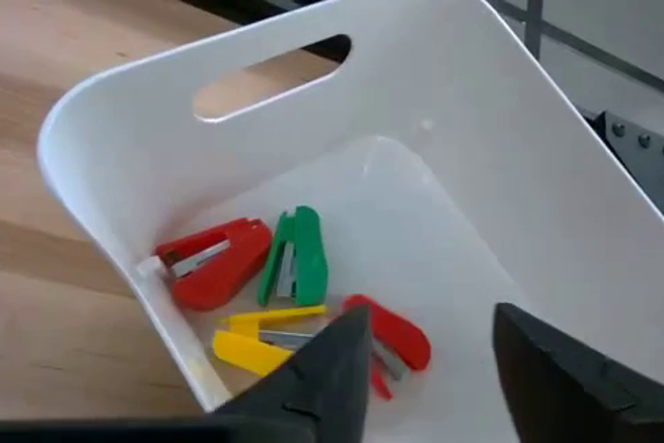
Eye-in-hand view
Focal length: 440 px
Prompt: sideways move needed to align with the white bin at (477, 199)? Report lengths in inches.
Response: Right by 1.0 inches.

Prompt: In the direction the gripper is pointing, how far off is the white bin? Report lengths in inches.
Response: 4.0 inches.

